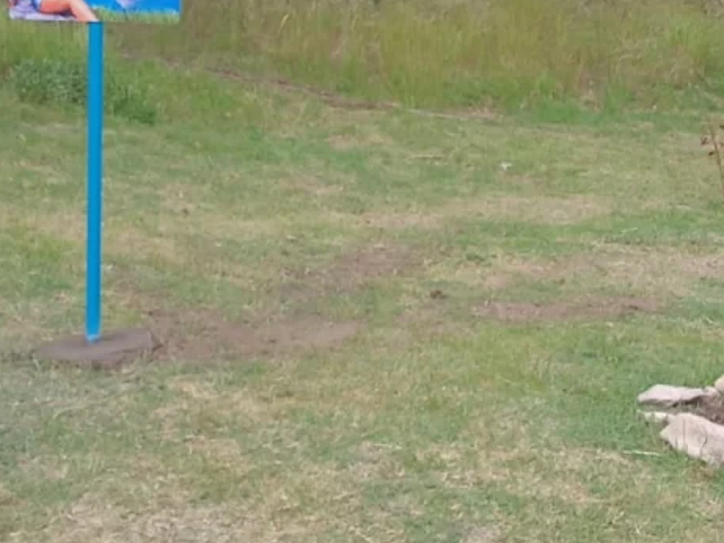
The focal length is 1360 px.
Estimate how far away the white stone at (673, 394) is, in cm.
481.6
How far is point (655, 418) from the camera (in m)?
4.664
